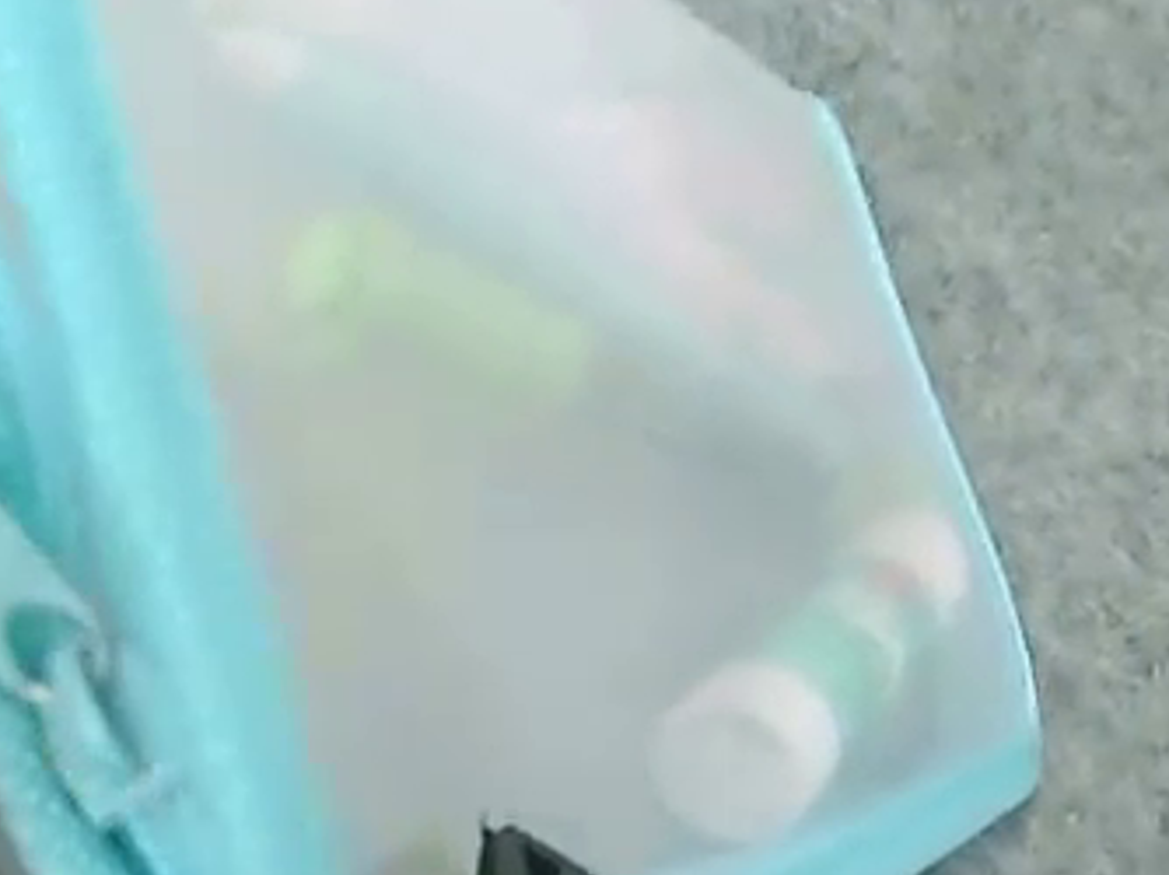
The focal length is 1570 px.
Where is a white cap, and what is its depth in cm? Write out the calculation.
Location: (743, 757)
Edges: (691, 696), (807, 812)
Span in pixels = √((807 − 691)² + (812 − 696)²) = 164 px
True span ≈ 2.4 cm
Depth = focal length × true span ÷ span in pixels = 1570 × 2.4 ÷ 164 = 23.0 cm
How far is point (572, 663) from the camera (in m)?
0.231
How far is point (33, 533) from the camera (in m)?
0.107
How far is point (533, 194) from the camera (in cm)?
25.3
